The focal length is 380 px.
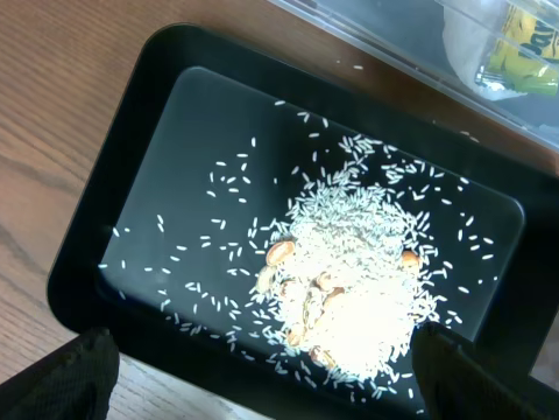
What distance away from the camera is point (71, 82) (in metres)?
0.25

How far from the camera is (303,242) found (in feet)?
0.82

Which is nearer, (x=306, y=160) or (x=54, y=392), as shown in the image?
(x=54, y=392)

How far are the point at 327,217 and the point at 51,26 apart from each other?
0.747 ft

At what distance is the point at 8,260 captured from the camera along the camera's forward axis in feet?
0.81

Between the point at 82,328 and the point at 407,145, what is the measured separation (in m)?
0.23

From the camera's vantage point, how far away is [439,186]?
25.3cm

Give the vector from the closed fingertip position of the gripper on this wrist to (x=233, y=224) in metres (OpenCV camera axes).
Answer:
(-0.025, -0.024, 0.154)

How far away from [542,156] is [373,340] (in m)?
0.17

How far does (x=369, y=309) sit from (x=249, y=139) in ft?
0.45

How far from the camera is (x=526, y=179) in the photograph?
0.23 m

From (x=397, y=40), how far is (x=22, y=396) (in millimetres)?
260

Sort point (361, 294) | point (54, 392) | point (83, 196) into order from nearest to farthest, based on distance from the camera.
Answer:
point (54, 392), point (83, 196), point (361, 294)

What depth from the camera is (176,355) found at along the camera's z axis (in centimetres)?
22.8

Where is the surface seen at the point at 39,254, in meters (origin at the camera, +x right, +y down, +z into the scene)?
(-0.165, 0.031, 0.249)

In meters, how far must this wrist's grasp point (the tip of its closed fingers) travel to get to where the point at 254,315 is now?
0.16

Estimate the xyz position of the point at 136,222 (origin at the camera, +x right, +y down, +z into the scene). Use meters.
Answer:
(-0.095, 0.008, 0.247)

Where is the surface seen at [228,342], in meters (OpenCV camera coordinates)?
(-0.034, 0.088, 0.250)

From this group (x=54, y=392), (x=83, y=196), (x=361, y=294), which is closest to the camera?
(x=54, y=392)

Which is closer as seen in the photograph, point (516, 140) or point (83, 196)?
point (83, 196)

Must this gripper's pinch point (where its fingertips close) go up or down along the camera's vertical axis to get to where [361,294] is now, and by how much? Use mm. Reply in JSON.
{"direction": "down", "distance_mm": 21}

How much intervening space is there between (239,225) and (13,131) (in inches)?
6.62

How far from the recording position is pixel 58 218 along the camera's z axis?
0.818ft

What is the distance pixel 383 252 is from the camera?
251 millimetres

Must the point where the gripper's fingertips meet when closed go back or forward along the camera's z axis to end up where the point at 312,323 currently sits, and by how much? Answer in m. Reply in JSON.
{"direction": "forward", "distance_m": 0.154}

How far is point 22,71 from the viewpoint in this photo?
0.814 feet

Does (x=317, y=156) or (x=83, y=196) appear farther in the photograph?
(x=317, y=156)
